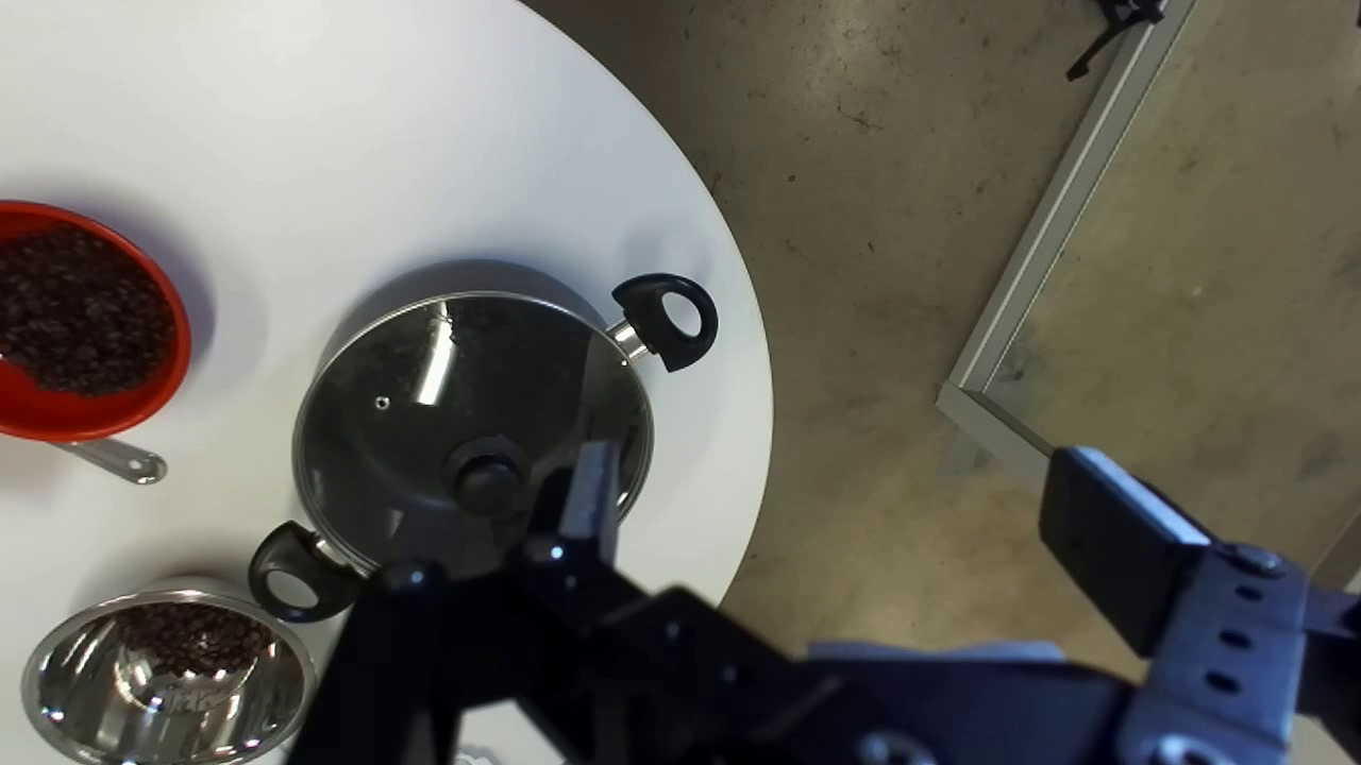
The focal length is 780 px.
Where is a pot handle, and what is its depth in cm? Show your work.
Position in the image: (640, 293)
Opposite edges: (638, 337), (703, 289)
Size in the image = √((703 - 638)² + (337 - 289)²) = 81 px
Real size ≈ 5.7 cm
Depth = focal length · real size / size in the image = 780 · 5.7 / 81 = 54.9 cm
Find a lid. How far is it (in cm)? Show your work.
Position in the image: (455, 405)
Opposite edges: (304, 499), (628, 363)
Size in the image = √((628 - 304)² + (499 - 363)²) = 351 px
Real size ≈ 23.9 cm
Depth = focal length · real size / size in the image = 780 · 23.9 / 351 = 53.1 cm
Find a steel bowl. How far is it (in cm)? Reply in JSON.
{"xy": [120, 710], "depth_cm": 61.0}
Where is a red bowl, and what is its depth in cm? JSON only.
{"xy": [45, 415], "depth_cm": 47.8}
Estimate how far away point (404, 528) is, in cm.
57.0
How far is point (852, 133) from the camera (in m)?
1.48
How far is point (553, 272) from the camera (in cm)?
61.8
